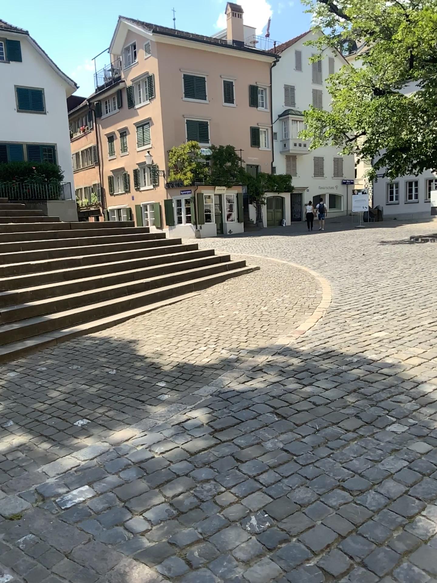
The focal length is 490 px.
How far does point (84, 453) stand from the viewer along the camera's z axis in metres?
3.09

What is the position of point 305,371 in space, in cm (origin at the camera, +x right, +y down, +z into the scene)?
(77, 74, 440)

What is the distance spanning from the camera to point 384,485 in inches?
101

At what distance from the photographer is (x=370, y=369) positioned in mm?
4328

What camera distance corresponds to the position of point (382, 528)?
2246 millimetres

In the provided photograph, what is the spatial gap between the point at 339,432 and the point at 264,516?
3.32 feet

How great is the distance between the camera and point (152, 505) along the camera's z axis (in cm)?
249

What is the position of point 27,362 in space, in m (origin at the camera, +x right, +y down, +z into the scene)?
(-1.92, 0.72, 4.87)

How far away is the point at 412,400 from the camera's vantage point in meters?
3.60

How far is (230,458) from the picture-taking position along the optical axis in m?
2.93

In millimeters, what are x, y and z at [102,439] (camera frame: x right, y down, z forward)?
(-785, 1005, 3266)

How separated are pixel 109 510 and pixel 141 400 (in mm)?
1457

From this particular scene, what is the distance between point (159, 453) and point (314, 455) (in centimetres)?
95

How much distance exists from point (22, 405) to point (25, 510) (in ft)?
4.89

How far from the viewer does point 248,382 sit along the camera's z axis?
165 inches

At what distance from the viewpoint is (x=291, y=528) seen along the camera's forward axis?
7.46 ft
